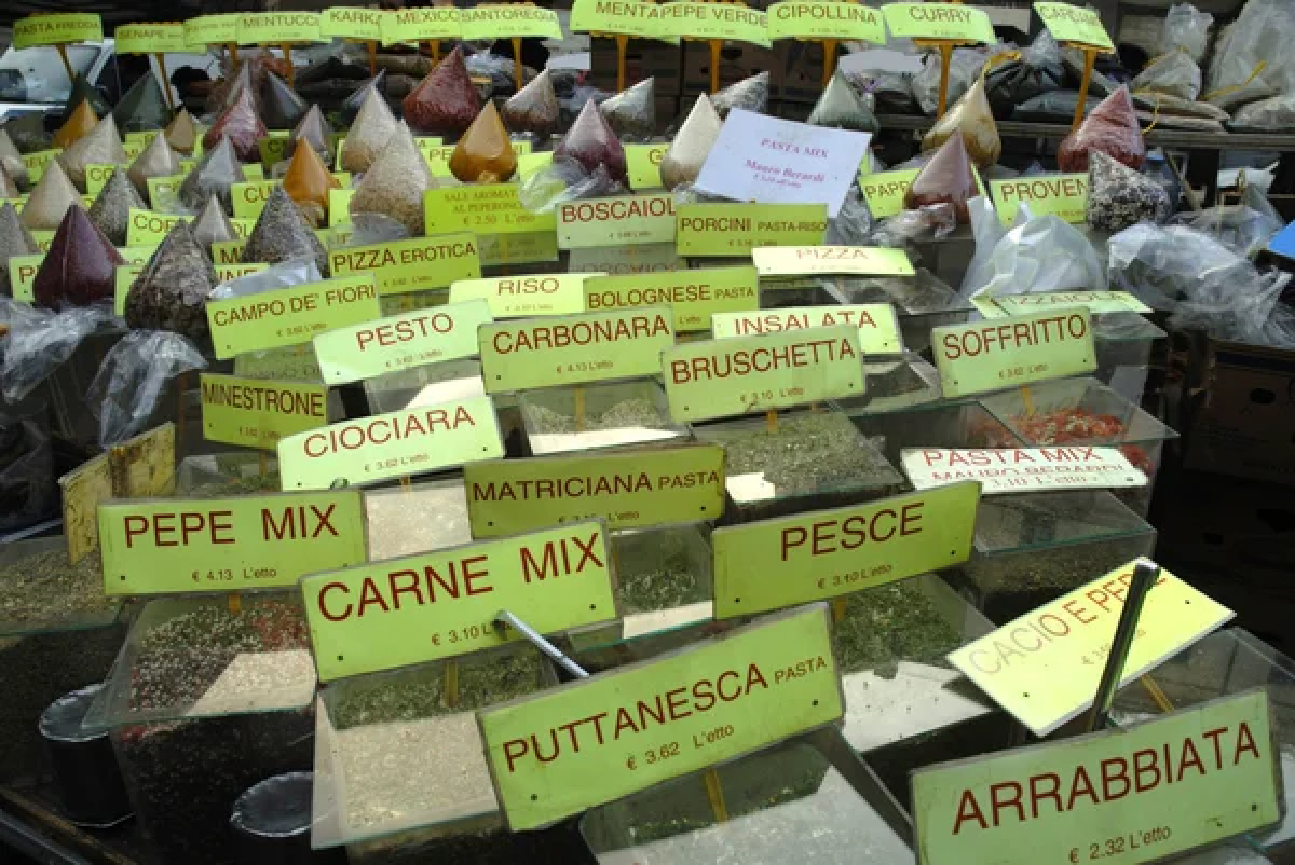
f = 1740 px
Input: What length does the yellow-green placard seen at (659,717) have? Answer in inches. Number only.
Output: 8.3
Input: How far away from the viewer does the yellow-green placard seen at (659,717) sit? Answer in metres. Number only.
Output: 1.030
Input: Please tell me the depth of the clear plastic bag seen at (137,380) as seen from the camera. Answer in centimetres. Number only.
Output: 152.7
